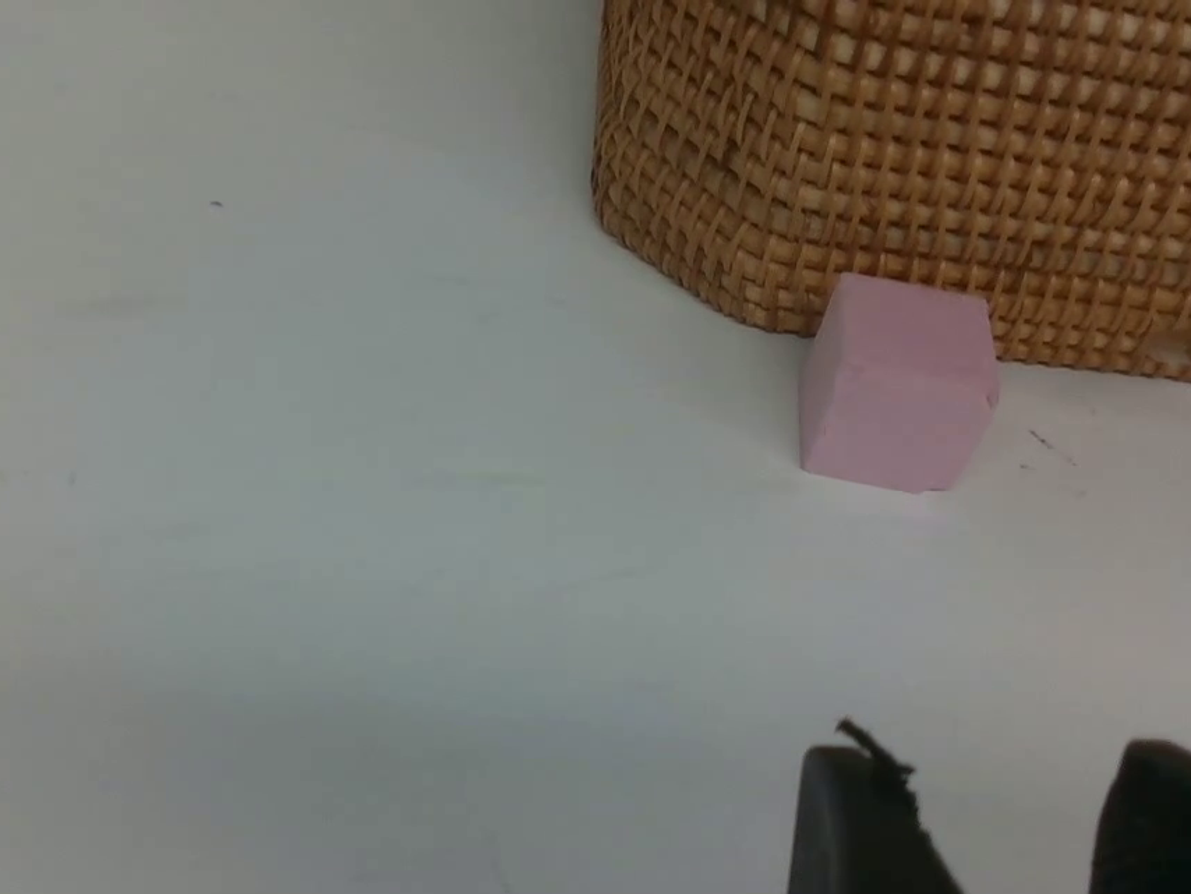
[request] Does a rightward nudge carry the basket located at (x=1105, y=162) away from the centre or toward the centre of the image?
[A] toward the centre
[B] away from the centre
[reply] [B] away from the centre
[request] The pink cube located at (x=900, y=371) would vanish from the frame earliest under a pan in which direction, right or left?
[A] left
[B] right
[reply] [A] left
